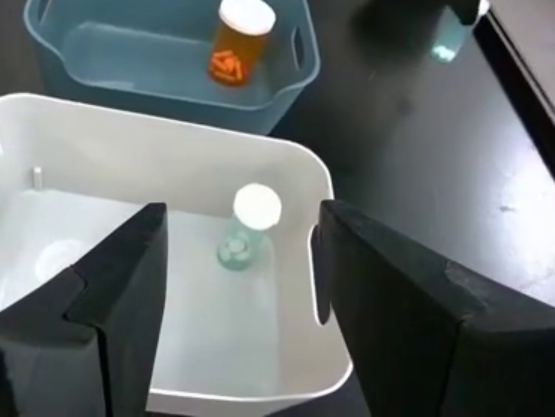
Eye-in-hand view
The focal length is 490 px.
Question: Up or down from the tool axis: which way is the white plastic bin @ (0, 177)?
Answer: down

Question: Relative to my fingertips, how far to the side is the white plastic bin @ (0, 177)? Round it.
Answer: 13 centimeters to the left

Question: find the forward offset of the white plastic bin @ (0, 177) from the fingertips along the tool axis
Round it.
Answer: 16 centimeters

